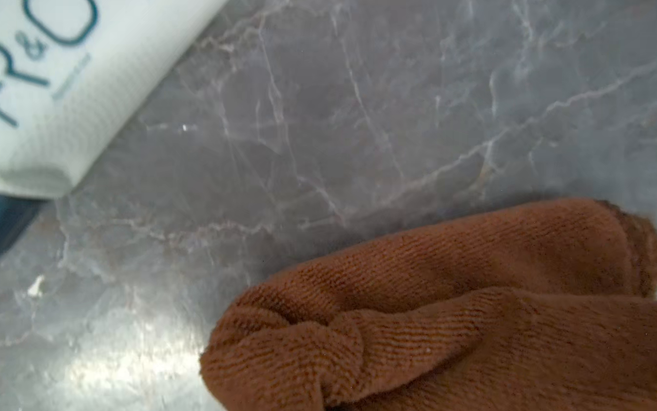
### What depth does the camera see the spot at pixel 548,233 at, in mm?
approximately 104 millimetres

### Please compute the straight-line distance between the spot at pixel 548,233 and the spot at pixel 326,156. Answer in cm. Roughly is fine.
approximately 7 centimetres

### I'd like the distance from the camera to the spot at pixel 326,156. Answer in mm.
approximately 105 millimetres

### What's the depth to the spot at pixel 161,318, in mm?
approximately 101 millimetres

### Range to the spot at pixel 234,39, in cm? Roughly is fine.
approximately 9 centimetres

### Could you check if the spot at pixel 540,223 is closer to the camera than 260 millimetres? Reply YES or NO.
YES

